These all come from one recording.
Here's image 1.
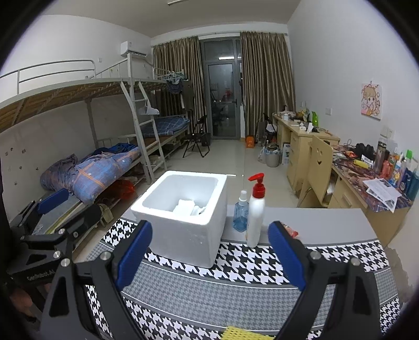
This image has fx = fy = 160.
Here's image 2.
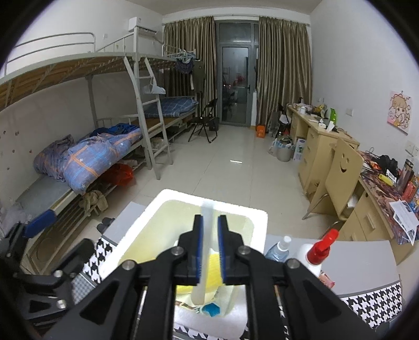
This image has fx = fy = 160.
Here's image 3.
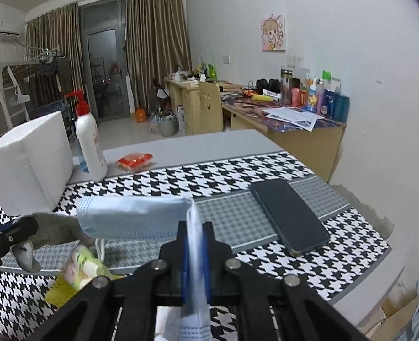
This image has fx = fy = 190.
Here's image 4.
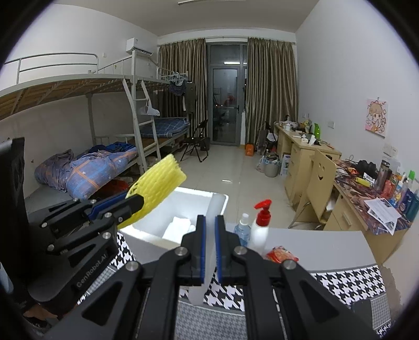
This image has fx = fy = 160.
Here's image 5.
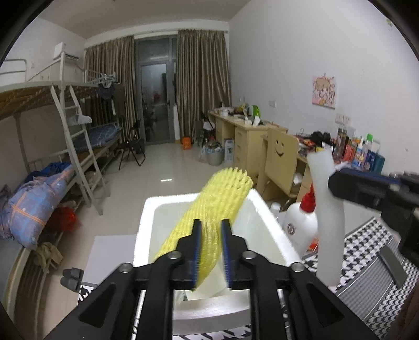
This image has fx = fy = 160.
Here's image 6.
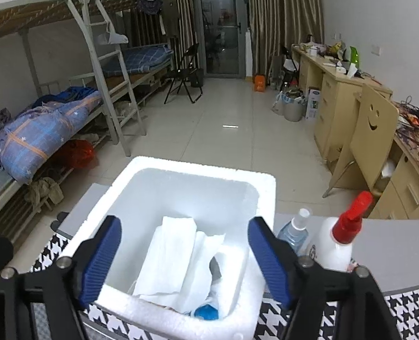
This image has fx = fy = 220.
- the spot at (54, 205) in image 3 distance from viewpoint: 28.3 centimeters.
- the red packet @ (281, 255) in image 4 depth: 35.1 centimeters.
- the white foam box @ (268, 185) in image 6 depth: 21.7 centimeters.
